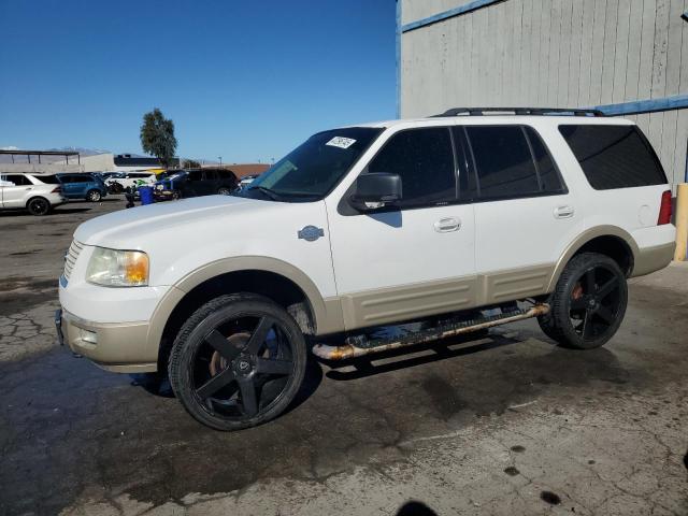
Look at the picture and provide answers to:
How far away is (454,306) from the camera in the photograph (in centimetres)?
379

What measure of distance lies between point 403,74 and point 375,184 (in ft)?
34.8

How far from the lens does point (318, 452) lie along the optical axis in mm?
3014

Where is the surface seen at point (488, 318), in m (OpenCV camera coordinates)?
(1.12, 0.47, 3.97)

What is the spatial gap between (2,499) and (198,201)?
84.3 inches

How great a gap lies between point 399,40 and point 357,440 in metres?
11.8

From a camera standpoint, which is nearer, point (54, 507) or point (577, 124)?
point (54, 507)

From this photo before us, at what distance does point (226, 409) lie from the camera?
130 inches

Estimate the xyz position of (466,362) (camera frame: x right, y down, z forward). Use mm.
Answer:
(1035, 889, 4363)

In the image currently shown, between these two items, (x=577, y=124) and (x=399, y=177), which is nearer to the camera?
(x=399, y=177)

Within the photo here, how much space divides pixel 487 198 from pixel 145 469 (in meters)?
2.88

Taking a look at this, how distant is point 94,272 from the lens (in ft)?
9.97

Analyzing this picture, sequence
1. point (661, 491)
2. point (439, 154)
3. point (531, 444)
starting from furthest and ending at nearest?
point (439, 154)
point (531, 444)
point (661, 491)

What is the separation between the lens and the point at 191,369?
9.96 feet

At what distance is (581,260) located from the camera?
4.31 meters

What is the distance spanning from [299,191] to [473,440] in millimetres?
1994

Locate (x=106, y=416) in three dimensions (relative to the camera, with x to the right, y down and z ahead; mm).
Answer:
(-1627, 1088, 3529)

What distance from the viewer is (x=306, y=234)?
3242 mm

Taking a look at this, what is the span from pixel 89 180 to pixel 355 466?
98.9 ft

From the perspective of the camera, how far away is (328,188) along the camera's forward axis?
3.44 meters

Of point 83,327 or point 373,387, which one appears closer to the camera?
point 83,327

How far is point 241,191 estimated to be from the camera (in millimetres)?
4207

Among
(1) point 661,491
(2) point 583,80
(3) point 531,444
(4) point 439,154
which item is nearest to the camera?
(1) point 661,491
